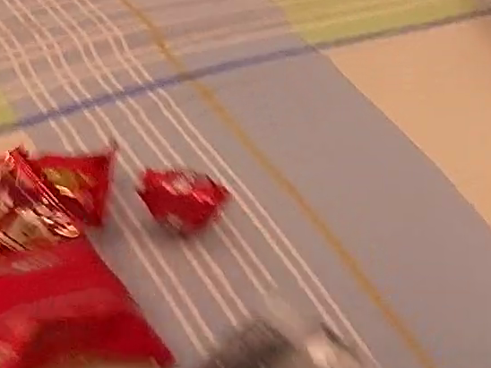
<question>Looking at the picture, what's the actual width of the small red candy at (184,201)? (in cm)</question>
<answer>2.7</answer>
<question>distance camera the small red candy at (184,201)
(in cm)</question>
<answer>21.7</answer>
